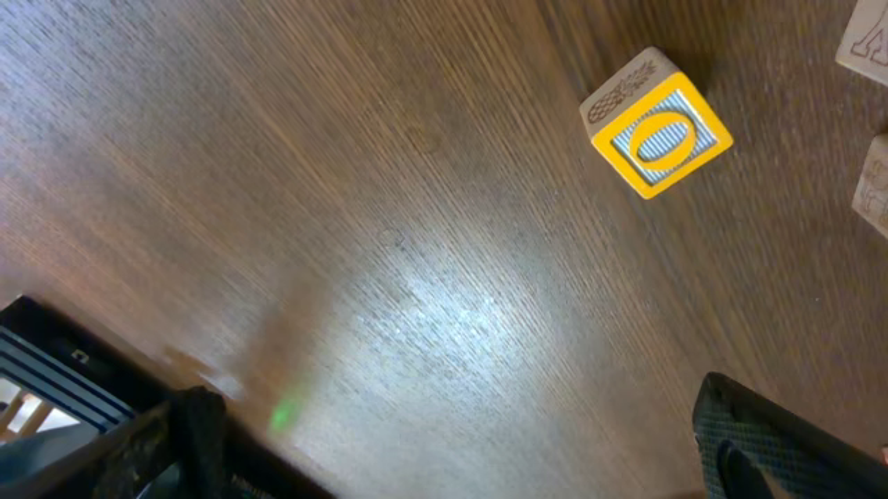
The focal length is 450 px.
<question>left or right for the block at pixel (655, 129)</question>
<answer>right</answer>
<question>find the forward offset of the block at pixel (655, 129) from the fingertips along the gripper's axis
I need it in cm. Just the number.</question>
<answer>6.4</answer>
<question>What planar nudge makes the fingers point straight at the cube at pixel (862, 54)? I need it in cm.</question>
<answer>right: 12.4, up: 6.6</answer>
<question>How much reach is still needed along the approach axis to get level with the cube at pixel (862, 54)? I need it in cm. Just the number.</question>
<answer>7.4</answer>
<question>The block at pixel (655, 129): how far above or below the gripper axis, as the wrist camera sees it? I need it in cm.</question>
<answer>up: 4.6</answer>
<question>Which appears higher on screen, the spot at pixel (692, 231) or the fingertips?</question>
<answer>the spot at pixel (692, 231)</answer>
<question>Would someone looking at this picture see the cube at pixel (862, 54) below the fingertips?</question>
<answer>no</answer>
